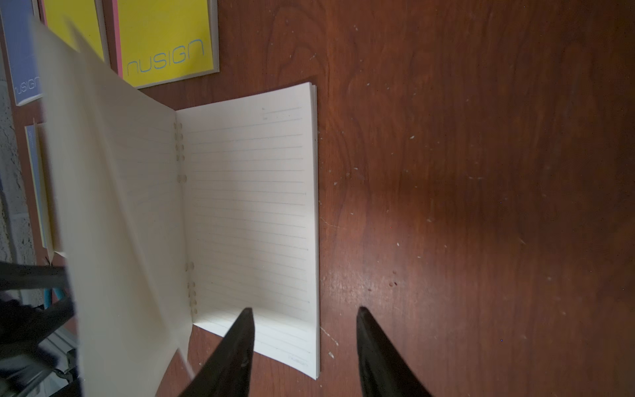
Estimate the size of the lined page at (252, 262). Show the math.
True size: about 20.9 cm
Edges: (245, 98), (256, 351)
Size in the image = sqrt((256 - 245)^2 + (351 - 98)^2) = 253 px
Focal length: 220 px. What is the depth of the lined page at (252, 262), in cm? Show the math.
Distance from the camera = focal length * true size / size in the image = 220 * 20.9 / 253 = 18.2 cm
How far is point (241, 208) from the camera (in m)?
0.19
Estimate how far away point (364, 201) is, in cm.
14.8
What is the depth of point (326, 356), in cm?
17.7
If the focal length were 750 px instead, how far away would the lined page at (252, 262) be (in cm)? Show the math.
Distance from the camera = focal length * true size / size in the image = 750 * 20.9 / 253 = 62.0 cm
